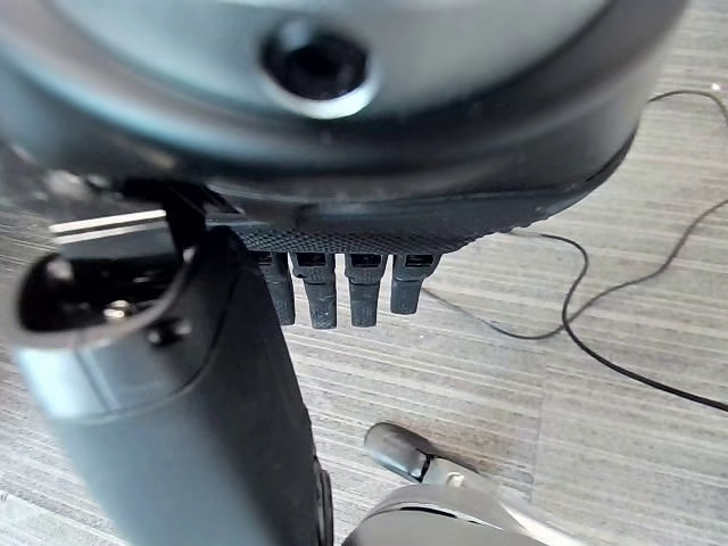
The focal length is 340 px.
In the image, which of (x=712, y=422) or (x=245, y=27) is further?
(x=712, y=422)

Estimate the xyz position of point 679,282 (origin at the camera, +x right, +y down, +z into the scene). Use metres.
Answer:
(0.566, -0.004, 0.609)

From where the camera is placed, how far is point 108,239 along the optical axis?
0.162 feet

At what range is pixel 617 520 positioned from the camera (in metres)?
0.540

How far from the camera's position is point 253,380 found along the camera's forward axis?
0.199ft

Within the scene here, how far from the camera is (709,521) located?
511 millimetres

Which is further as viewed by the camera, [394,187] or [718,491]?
[718,491]

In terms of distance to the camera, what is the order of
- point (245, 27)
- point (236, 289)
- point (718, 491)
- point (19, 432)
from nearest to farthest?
point (245, 27)
point (236, 289)
point (718, 491)
point (19, 432)

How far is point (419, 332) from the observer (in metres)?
0.676

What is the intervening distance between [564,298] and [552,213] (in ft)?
2.146

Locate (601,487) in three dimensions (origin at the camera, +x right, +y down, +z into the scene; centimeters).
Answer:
(38.7, 32.8, 55.4)

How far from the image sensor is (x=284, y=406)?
0.226 feet

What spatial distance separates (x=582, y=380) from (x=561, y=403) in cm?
5.4

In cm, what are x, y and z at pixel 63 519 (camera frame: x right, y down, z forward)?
(-68.2, 53.6, 77.4)

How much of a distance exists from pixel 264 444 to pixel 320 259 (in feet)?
0.240

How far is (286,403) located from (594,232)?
0.770 metres

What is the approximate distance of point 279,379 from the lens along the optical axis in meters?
0.068

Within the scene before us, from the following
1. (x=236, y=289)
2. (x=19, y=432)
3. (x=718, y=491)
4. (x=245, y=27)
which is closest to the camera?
(x=245, y=27)

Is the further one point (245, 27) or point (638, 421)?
point (638, 421)

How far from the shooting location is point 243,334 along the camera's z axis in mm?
60

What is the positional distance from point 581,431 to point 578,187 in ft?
2.168

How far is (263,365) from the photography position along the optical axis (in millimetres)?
64
